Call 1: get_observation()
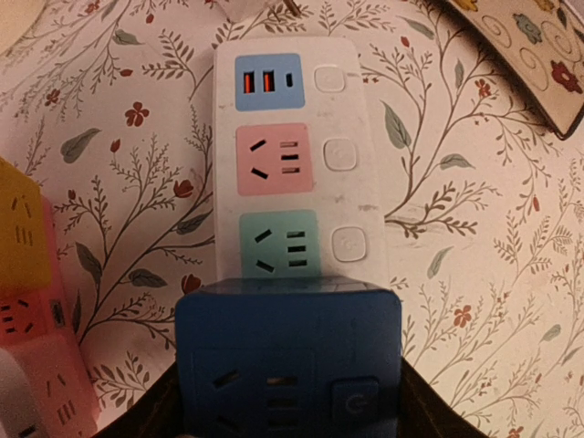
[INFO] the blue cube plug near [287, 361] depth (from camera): 70 millimeters
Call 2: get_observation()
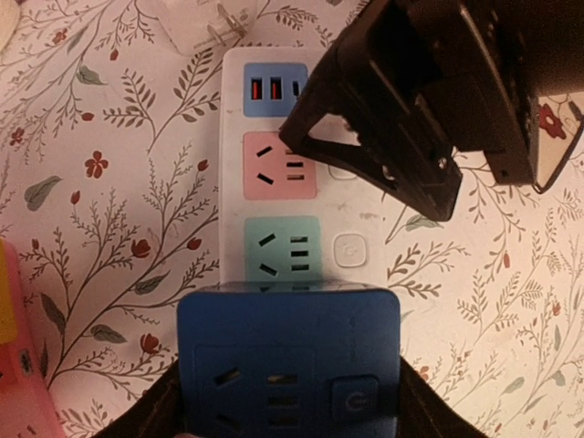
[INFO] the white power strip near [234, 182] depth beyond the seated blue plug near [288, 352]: 67 millimeters
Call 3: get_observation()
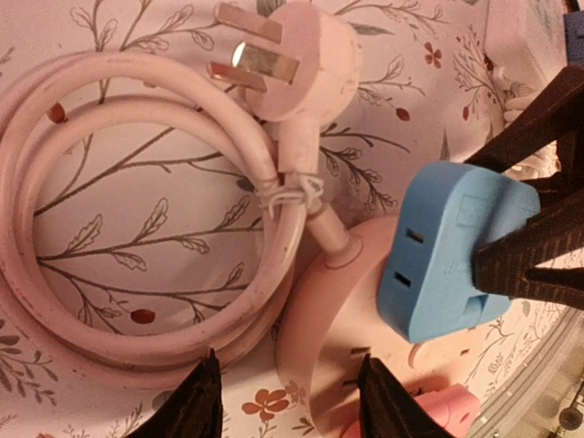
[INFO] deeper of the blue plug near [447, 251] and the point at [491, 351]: the point at [491, 351]
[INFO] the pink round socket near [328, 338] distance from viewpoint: 86 millimeters
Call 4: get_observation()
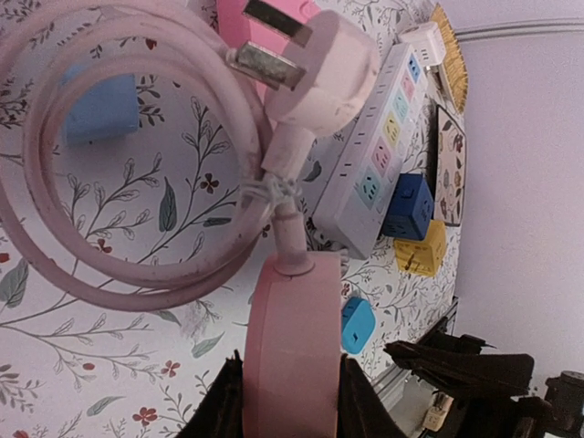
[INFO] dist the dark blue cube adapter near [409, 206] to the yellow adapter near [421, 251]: 102 millimeters
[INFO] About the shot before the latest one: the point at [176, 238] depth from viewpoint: 94 millimeters
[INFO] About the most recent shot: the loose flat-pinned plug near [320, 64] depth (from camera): 68 millimeters
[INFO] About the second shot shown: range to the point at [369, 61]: 57 millimeters
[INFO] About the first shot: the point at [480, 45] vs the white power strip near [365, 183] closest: the white power strip near [365, 183]
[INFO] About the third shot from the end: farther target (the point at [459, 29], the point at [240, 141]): the point at [240, 141]
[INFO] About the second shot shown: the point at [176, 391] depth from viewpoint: 71 millimeters
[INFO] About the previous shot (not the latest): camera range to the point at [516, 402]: 239 millimeters
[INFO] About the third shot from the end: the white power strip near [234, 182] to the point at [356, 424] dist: 108 millimeters
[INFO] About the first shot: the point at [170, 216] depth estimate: 164 millimeters
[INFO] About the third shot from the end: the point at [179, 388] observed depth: 72 millimeters
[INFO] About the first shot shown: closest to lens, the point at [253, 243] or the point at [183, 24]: the point at [253, 243]
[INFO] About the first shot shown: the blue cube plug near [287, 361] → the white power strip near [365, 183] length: 92 millimeters
